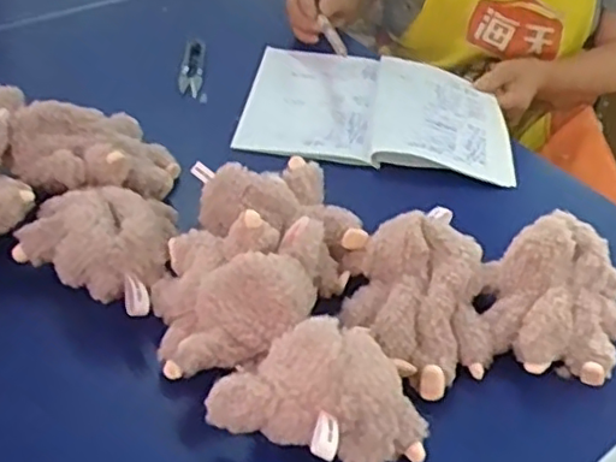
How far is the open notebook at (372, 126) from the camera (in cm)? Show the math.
Edges: (246, 99), (509, 137)
Real size ≈ 27.6 cm
Size in pixels = √((509 − 246)² + (137 − 99)²) = 266 px
Focal length ≈ 730 px
Depth = focal length × real size / size in pixels = 730 × 27.6 / 266 = 75.7 cm
